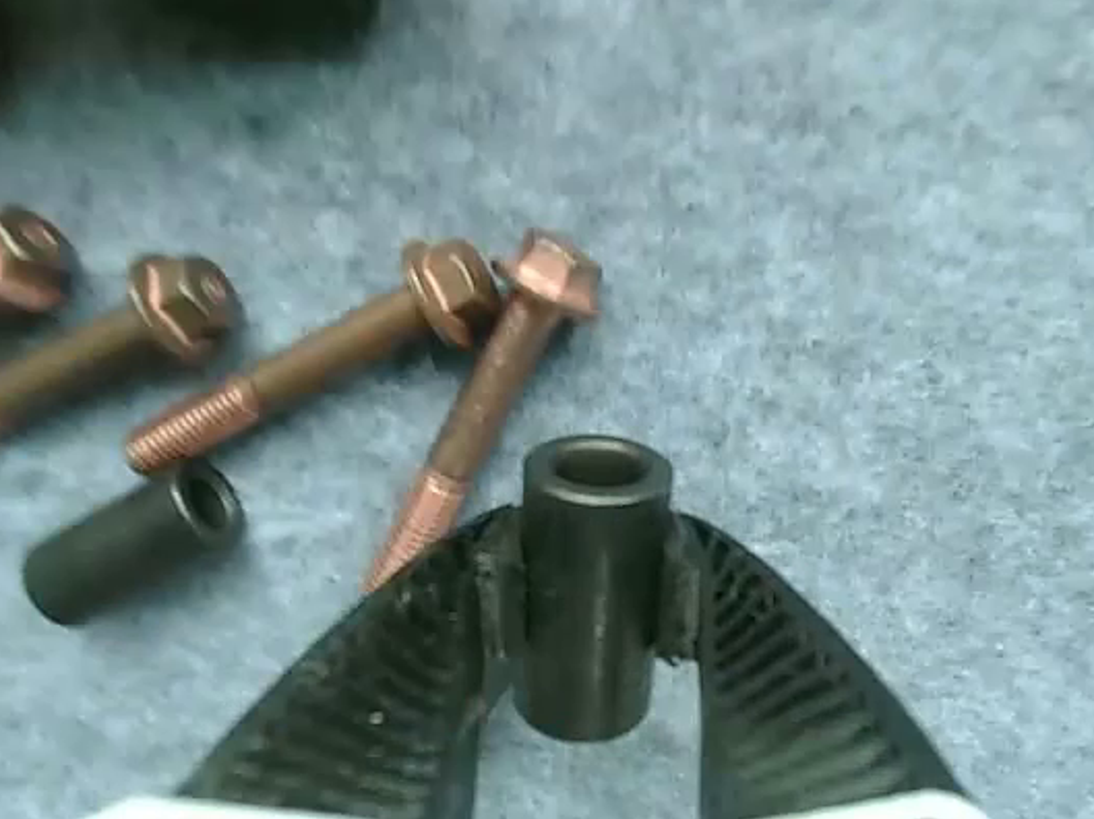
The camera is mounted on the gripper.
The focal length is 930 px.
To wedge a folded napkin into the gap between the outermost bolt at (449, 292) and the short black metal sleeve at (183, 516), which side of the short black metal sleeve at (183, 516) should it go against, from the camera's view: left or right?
right
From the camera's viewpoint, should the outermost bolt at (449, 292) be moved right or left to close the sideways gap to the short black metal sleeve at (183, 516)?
left
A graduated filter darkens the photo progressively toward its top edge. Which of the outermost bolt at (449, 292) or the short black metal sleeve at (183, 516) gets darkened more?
the outermost bolt
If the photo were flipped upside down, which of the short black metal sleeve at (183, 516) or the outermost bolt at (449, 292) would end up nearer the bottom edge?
the outermost bolt
